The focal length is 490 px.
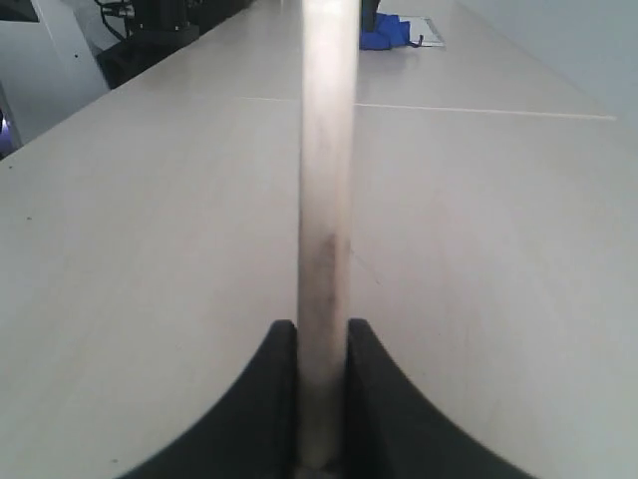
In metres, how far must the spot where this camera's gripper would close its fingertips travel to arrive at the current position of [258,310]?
0.196

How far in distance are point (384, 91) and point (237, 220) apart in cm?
42.0

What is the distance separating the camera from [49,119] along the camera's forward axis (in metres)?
1.245

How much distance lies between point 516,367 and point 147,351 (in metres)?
0.208

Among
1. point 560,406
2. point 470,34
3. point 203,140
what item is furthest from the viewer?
point 470,34

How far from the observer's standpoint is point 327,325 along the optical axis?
9.2cm

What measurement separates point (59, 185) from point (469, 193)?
378 mm

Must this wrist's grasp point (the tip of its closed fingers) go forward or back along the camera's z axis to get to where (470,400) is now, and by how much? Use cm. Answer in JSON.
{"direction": "forward", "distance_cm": 13.6}

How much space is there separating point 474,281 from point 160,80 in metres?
0.605

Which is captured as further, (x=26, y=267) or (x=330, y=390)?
(x=26, y=267)

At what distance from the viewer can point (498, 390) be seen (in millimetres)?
262

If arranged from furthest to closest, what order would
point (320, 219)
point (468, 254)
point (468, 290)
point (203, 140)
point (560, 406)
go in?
point (203, 140) → point (468, 254) → point (468, 290) → point (560, 406) → point (320, 219)

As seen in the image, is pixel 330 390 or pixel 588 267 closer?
pixel 330 390

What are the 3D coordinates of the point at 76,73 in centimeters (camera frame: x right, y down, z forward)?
(-57.9, -35.4, 119.2)

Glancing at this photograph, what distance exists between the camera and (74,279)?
13.19 inches

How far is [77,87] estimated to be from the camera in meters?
1.206

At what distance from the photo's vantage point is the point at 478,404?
0.254m

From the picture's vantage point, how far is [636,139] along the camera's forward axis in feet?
1.931

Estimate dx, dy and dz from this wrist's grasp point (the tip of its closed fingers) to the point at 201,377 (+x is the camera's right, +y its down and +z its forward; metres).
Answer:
(-0.061, 0.052, 0.145)

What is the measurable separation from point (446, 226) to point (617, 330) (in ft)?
0.471

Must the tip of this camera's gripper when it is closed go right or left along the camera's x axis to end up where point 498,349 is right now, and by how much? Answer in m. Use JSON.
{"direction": "right", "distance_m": 0.106}

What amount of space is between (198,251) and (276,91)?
423 mm

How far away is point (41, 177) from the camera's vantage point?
467 mm

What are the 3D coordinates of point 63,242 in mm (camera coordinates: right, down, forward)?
(-191, 17, 373)

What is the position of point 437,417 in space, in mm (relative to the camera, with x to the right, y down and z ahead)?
(19, 31, 77)

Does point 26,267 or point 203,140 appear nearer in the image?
point 26,267

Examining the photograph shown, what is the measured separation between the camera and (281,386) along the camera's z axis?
0.086 m
